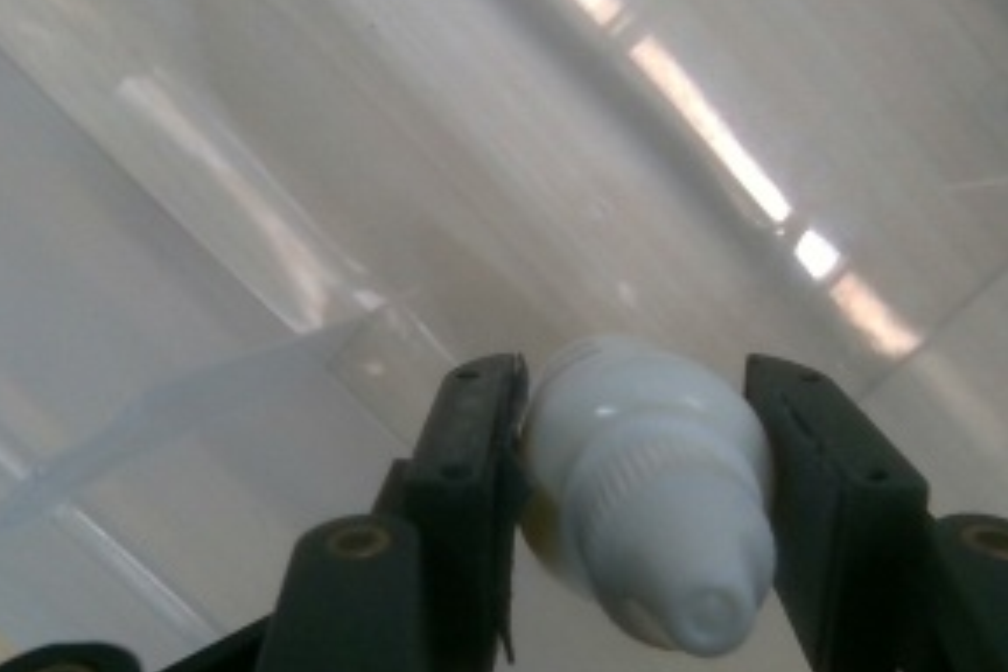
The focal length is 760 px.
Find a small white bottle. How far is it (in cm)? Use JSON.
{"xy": [645, 439], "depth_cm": 7.8}
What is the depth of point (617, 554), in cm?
7.2
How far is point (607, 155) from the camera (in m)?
0.17
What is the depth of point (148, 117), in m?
0.17
